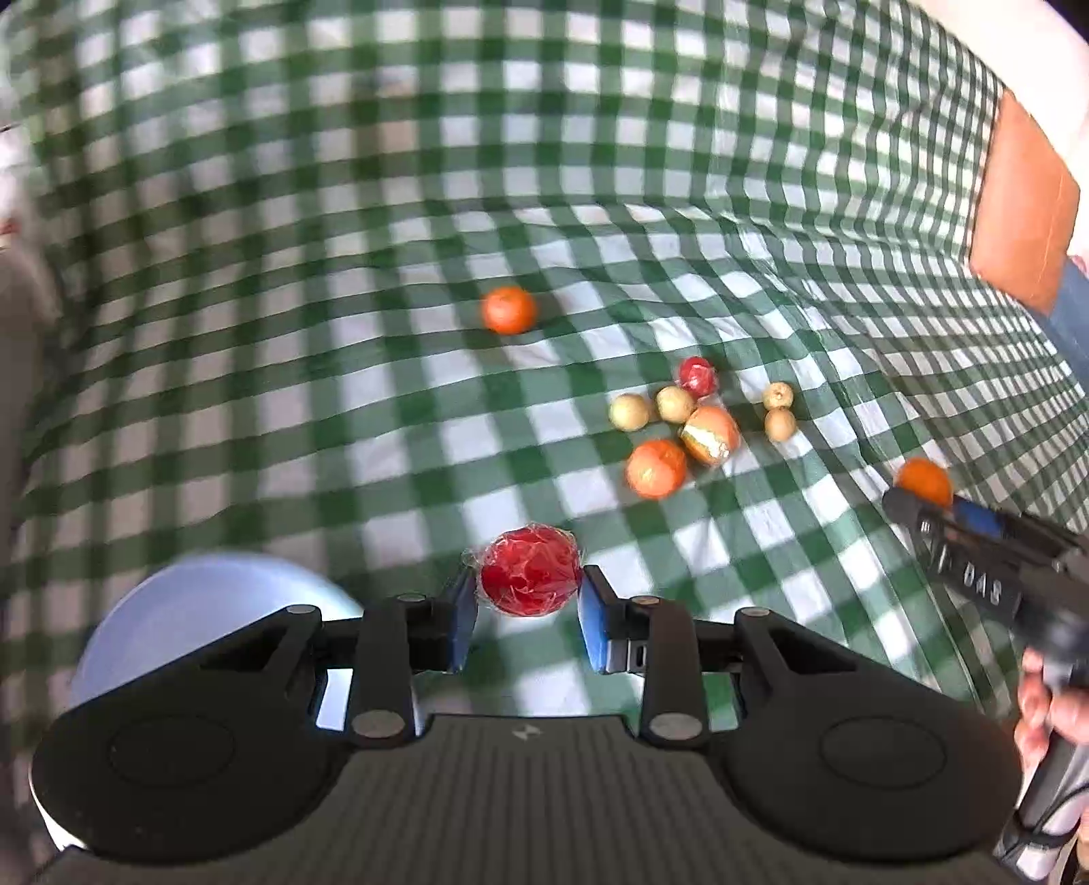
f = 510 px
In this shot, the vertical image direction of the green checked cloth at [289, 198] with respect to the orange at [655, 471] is up.
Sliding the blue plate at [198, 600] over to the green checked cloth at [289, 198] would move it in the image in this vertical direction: up.
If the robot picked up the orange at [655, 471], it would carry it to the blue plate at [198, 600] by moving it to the left in the frame.
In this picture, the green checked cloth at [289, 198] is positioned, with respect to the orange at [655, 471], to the left.
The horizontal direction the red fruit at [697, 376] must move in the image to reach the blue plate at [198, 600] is left.
